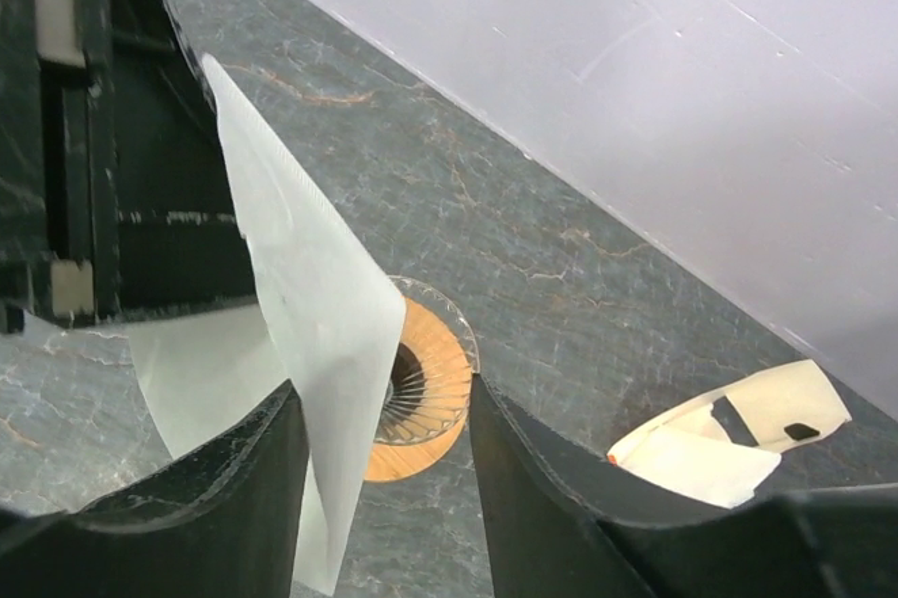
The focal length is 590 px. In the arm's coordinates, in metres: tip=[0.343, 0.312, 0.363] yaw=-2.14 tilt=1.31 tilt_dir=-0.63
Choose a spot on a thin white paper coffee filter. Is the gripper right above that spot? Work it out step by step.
Thin white paper coffee filter: at (242, 336)
Spot straight below the gripper: (297, 521)
Error right in the picture ≈ -0.039 m
Error up in the picture ≈ 0.025 m
Picture right, in the arm's axes = (cos(yaw), sin(yaw)) = (cos(-2.14), sin(-2.14)) = (-0.539, -0.842)
Picture up, in the arm's axes = (-sin(yaw), cos(yaw)) = (0.842, -0.539)
Move = error right × picture right + error up × picture up = -0.039 × (-0.539, -0.842) + 0.025 × (0.842, -0.539) = (0.042, 0.019) m
New position = tip + move = (0.343, 0.312) + (0.042, 0.019) = (0.385, 0.331) m
Distance to move = √(0.042² + 0.019²) = 0.046 m
Lined up (within 0.02 m)? 0.046 ≥ 0.02, so no
